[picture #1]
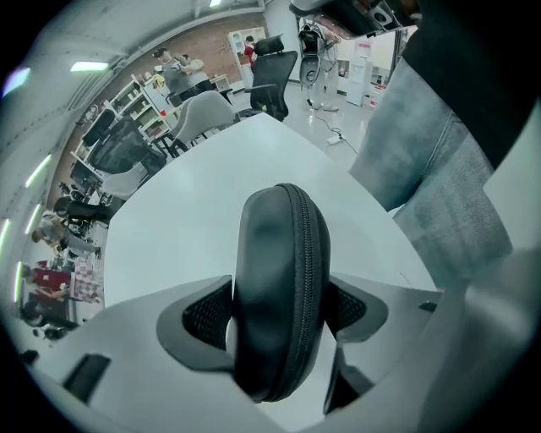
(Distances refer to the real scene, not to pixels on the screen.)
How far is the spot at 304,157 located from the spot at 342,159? 133.6 cm
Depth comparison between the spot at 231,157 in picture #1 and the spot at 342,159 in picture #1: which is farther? the spot at 342,159 in picture #1
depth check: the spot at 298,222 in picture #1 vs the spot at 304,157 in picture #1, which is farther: the spot at 304,157 in picture #1
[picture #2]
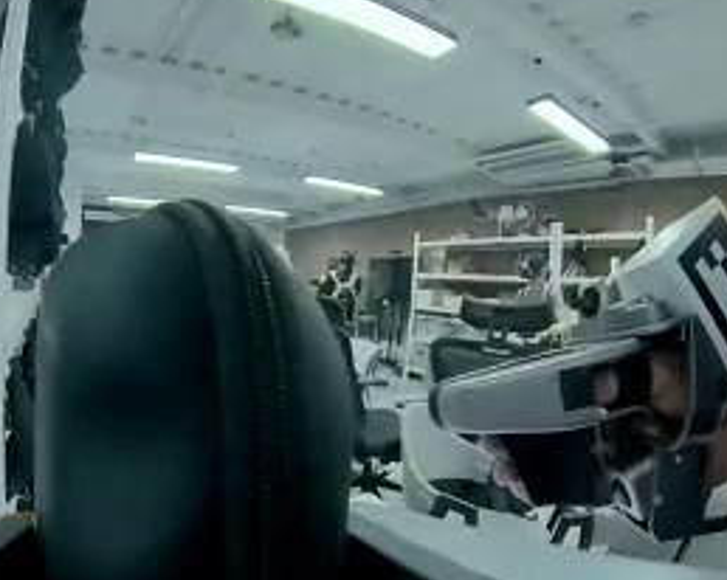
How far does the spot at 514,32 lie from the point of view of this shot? 274.3 cm
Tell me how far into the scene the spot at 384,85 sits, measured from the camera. 364.1 cm
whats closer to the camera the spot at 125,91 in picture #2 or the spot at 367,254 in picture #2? the spot at 125,91 in picture #2
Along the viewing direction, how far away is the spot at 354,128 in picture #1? 145.8 cm
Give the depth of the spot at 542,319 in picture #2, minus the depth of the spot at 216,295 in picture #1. 154.6 cm
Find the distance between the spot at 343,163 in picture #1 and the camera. 119.3 cm
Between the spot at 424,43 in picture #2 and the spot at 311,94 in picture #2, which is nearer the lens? the spot at 424,43 in picture #2
